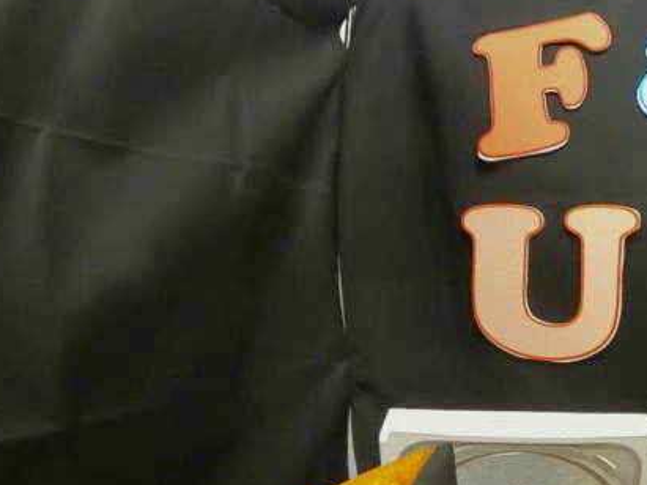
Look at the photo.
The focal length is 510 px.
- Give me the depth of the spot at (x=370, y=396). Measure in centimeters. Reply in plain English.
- The spot at (x=370, y=396) appears at a camera distance of 115.2 centimeters.
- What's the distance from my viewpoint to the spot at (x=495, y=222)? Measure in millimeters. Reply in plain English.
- Relative to the camera, the spot at (x=495, y=222) sits at a depth of 959 millimeters.
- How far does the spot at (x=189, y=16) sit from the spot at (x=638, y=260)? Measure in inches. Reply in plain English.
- Taking depth into account, the spot at (x=638, y=260) and the spot at (x=189, y=16) are 36.6 inches apart.
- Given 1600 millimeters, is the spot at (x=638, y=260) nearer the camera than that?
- Yes.
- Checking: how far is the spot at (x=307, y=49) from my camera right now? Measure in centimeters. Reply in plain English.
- The distance from the camera to the spot at (x=307, y=49) is 109.0 centimeters.
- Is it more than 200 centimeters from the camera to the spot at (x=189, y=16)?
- No.
